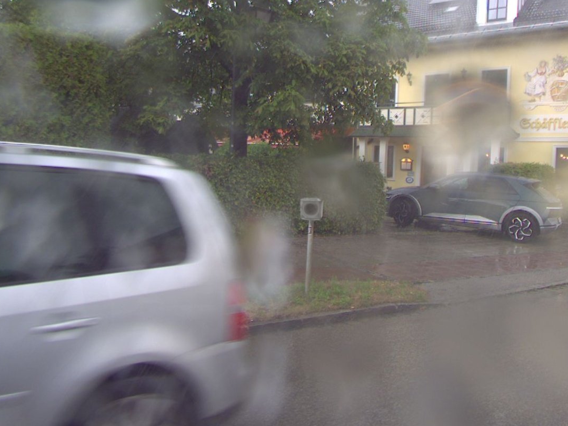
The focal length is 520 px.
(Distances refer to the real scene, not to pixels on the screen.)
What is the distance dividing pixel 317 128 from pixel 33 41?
6.63m

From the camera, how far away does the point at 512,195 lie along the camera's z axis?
13.1 meters

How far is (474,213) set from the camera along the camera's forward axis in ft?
44.6

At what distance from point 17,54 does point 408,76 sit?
1795 centimetres

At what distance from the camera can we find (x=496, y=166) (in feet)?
50.9

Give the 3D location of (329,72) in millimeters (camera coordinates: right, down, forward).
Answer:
(813, -2404, 9089)

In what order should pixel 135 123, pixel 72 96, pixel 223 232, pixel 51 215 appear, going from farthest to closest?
1. pixel 135 123
2. pixel 72 96
3. pixel 223 232
4. pixel 51 215

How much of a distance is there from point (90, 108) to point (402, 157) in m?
16.8

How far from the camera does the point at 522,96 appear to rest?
19.9m

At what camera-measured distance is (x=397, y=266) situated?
8541 millimetres

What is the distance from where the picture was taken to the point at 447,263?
9.17m

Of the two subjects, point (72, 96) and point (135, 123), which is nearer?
point (72, 96)

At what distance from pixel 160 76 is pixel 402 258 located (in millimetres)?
5247

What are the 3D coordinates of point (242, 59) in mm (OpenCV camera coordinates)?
(-781, -2753, 9521)

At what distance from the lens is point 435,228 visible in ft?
45.0

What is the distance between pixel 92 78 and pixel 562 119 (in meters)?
17.4

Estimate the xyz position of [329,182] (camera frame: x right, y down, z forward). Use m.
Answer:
(1.00, -0.65, 11.38)

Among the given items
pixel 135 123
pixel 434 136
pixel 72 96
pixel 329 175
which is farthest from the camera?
pixel 434 136

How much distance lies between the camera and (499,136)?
20.5 meters

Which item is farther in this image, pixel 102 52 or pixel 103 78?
pixel 103 78

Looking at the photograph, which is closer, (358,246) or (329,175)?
(358,246)

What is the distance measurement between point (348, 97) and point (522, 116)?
1226cm

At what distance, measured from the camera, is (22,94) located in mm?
7570
